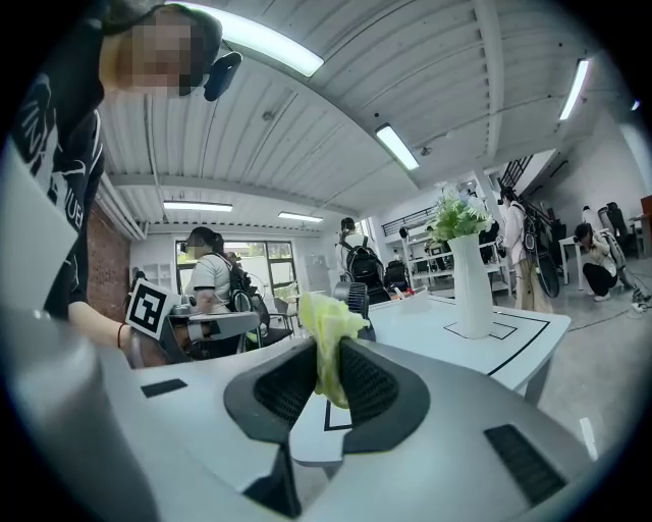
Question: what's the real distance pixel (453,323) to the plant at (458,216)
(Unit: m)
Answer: They're about 0.318 metres apart.

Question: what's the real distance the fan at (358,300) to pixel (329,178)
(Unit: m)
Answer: They're about 3.028 metres apart.

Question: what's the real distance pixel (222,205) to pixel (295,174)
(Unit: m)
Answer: They're about 1.420 metres apart.

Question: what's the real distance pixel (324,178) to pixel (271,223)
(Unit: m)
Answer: They're about 2.313 metres apart.

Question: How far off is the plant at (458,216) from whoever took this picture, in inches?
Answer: Looks like 9.9 inches.

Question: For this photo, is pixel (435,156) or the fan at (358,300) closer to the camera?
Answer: The fan at (358,300).

